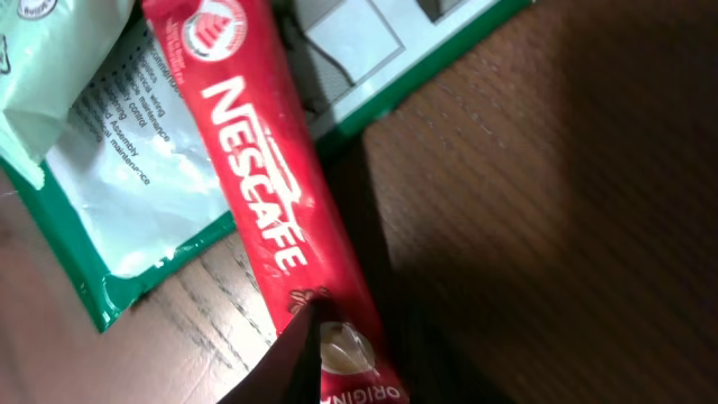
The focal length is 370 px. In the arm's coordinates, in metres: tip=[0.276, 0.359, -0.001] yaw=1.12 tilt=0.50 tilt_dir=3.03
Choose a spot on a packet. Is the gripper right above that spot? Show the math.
Packet: at (218, 37)
Going straight down, the gripper lands at: (354, 334)
Offset right in the image ≈ -0.026 m
Offset up in the image ≈ 0.070 m
Image right, in the arm's axes = (cos(yaw), sin(yaw)) = (cos(1.12), sin(1.12)) = (0.436, 0.900)
Image up, in the arm's axes = (-sin(yaw), cos(yaw)) = (-0.900, 0.436)
Move = offset right · image right + offset up · image up = -0.026 · (0.436, 0.900) + 0.070 · (-0.900, 0.436) = (-0.074, 0.007) m
Goal = tip + move = (0.276, 0.359) + (-0.074, 0.007) = (0.202, 0.366) m
Length of the move = √((-0.074)² + 0.007²) = 0.074 m
Lined up (within 0.02 m)? 0.074 ≥ 0.02, so no
